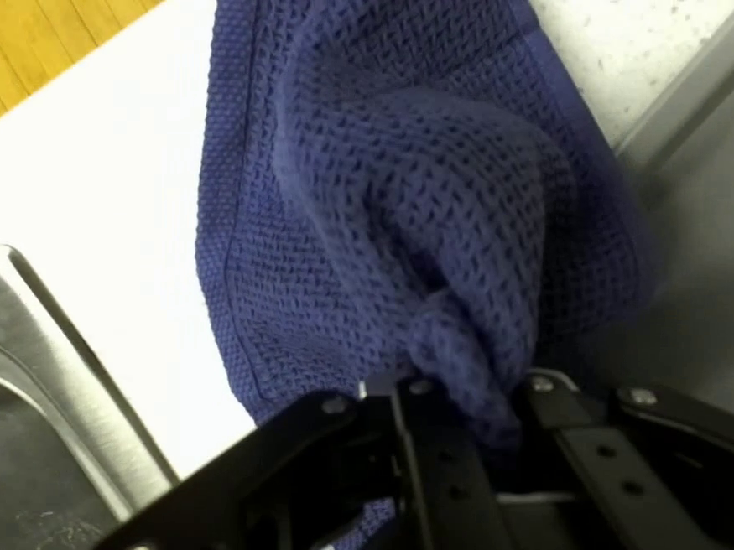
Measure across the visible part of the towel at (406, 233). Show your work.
Physical size ≈ 15.0 cm
Endpoints: (197, 233), (649, 233)
Apparent size = 649 - 197 = 452 px
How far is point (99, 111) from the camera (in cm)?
24.9
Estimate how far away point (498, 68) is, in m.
0.191
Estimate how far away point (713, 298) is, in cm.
22.4
